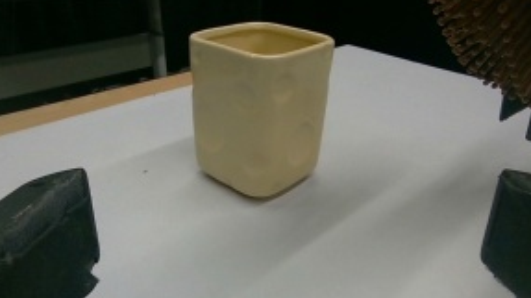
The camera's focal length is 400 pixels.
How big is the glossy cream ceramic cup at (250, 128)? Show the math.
True span ≈ 13.6 cm
Edge pixels: (242, 193), (264, 22)
Span in the image = √((264 − 242)² + (193 − 22)²) = 172 px
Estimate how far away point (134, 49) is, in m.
1.720
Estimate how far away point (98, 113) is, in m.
0.425
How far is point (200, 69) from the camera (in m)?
0.272
